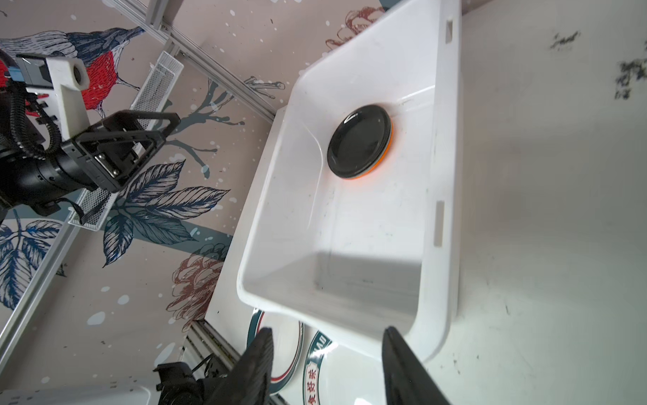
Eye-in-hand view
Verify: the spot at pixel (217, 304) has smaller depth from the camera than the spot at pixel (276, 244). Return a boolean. False
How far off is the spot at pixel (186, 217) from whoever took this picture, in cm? 76.1 cm.
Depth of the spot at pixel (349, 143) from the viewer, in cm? 50.4 cm.
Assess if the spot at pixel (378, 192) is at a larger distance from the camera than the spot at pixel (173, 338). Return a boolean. False
